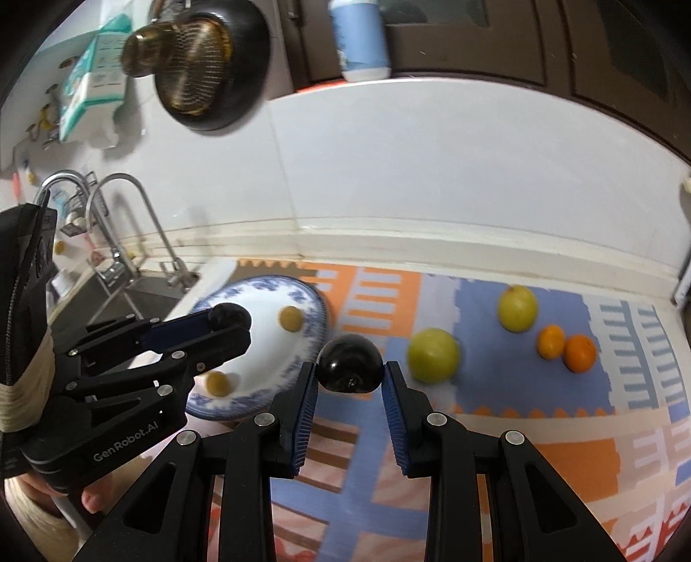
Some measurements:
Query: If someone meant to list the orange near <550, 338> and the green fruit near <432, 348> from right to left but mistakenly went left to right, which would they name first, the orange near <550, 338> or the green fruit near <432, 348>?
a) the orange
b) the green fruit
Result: b
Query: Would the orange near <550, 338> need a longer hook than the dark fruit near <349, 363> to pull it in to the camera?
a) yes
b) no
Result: a
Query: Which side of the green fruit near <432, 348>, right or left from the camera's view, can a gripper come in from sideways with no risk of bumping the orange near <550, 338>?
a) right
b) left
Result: b
